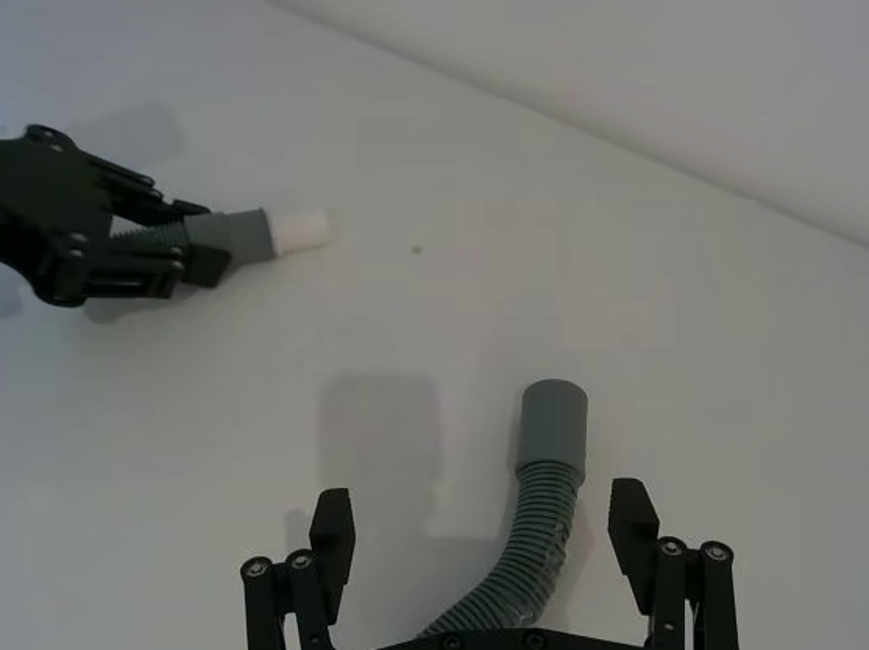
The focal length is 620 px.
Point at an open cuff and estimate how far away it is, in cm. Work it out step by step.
Location: (553, 413)
Edge pixels: (520, 425), (585, 431)
Span in pixels = √((585 − 520)² + (431 − 425)²) = 65 px
Real span ≈ 2.6 cm
Depth = focal length × real span ÷ span in pixels = 620 × 2.6 ÷ 65 = 24.8 cm
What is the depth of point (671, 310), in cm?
30.5
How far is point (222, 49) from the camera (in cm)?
38.5
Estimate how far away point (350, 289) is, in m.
0.294
